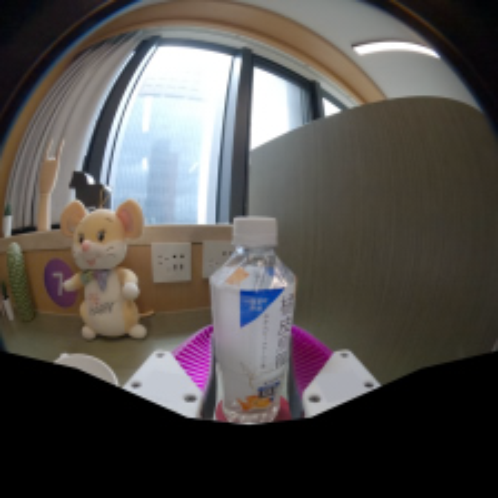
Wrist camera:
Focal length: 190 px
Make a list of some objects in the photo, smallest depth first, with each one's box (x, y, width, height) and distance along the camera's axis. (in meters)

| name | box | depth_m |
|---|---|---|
| plush mouse toy | [60, 200, 87, 140] | 0.252 |
| white wall socket | [151, 242, 40, 40] | 0.400 |
| white wall socket | [202, 240, 34, 38] | 0.446 |

